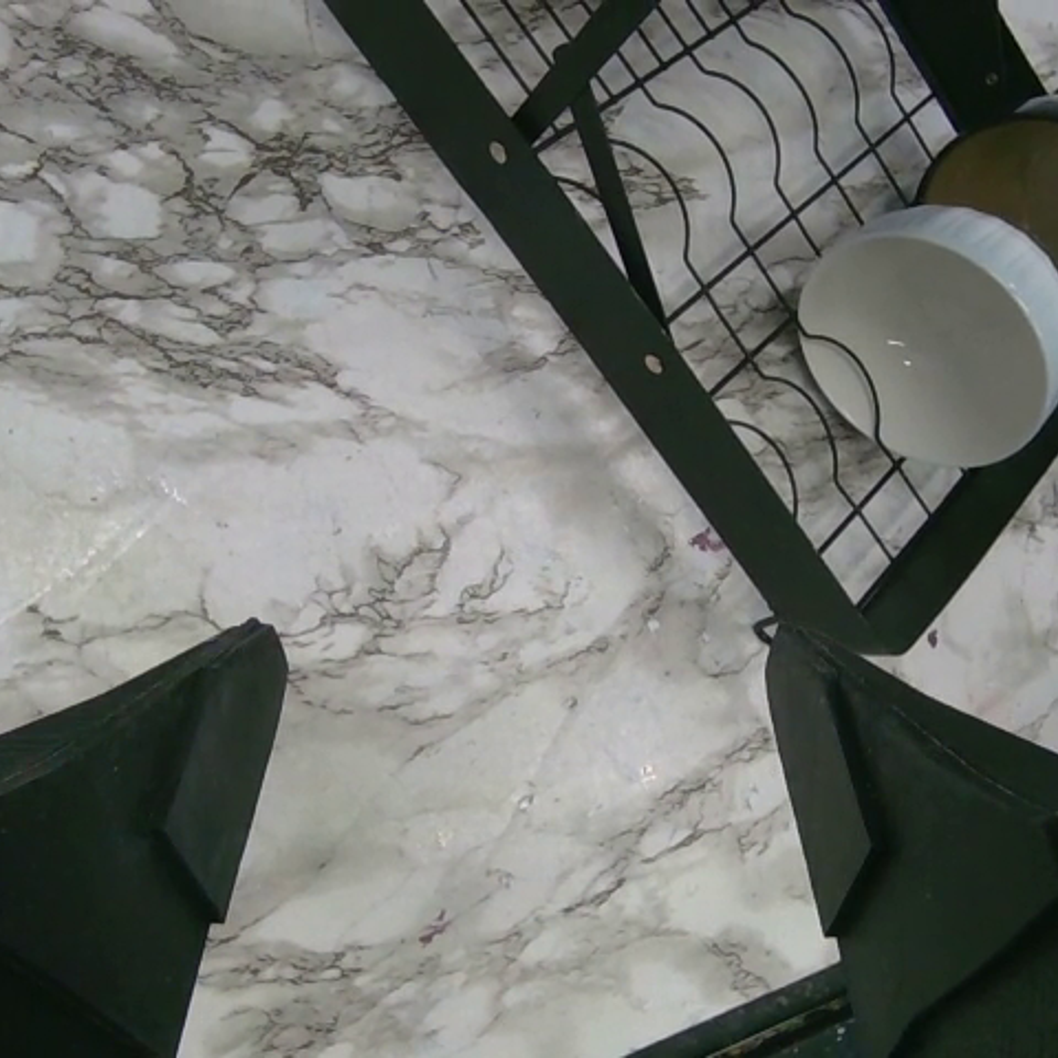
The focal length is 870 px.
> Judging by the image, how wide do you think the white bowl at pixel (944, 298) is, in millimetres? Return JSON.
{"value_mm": 112}
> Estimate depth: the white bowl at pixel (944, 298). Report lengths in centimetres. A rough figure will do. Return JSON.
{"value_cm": 34}
